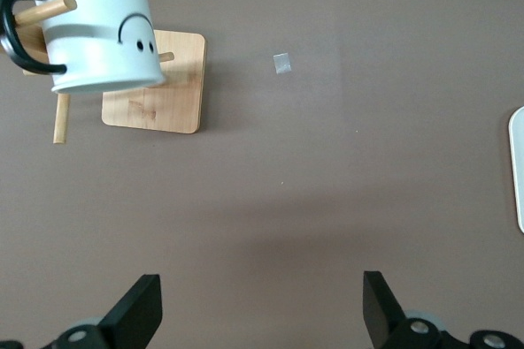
Input: Along the approach vector, what's the offset from the TCP to the cup located at [101, 43]?
Output: 122 mm.
Input: Should the hand be moved left or right to match up with the cup located at [101, 43]?
Output: Left.
Input: In the gripper frame, how far must I translate up or down so I'm aligned with the cup located at [101, 43]?
Output: Up by 139 mm.
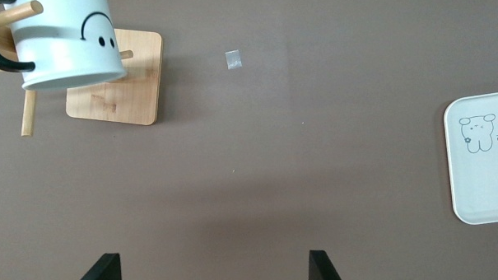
Input: Along the approach vector, what's the offset from the TCP to the cup located at [67, 49]?
Output: 122 mm.
Input: Should the hand be moved left or right to match up with the cup located at [67, 49]?
Output: Left.
Input: In the gripper frame, how far must I translate up or down so I'm aligned with the cup located at [67, 49]?
Output: Up by 130 mm.
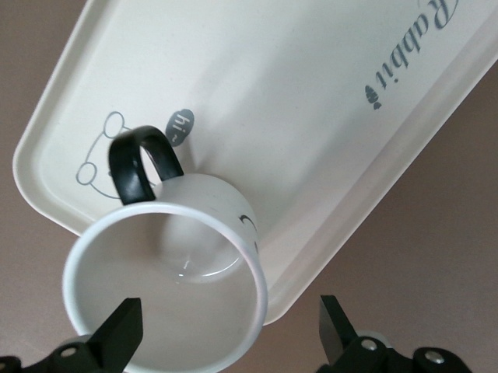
Input: Along the approach vector, what's the offset from the TCP to the cup located at [177, 249]?
Output: 61 mm.
Input: Should the hand be moved left or right to match up with the cup located at [177, 249]?
Output: Left.
Input: In the gripper frame, how far must I translate up or down so I'm aligned with the cup located at [177, 249]?
Output: Up by 13 mm.
